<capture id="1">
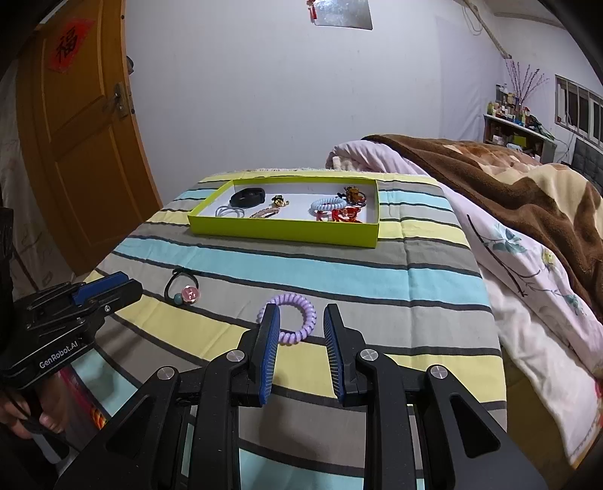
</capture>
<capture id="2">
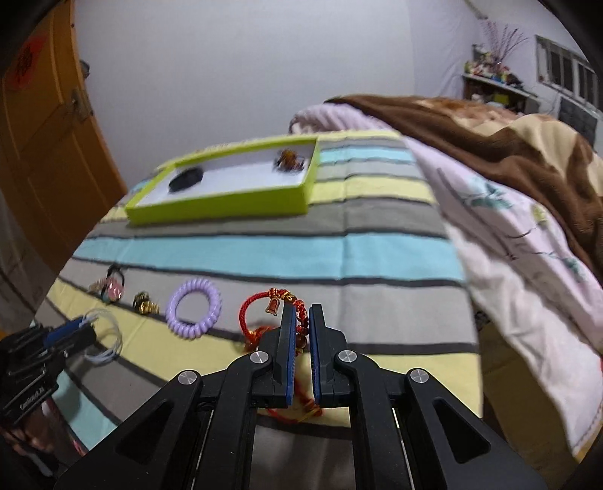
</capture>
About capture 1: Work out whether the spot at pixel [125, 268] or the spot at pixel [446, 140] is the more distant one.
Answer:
the spot at pixel [446, 140]
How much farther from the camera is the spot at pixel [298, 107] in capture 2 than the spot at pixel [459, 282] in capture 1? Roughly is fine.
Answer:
100 cm
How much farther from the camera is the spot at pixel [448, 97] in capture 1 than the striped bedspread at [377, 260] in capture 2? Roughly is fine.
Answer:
108 cm
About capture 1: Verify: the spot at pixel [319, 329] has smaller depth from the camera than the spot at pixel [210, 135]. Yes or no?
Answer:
yes
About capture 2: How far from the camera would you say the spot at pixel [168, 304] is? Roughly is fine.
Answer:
17 cm
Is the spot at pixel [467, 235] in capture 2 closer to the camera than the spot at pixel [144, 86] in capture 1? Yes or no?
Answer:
yes
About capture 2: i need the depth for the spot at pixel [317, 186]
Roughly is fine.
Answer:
27 cm
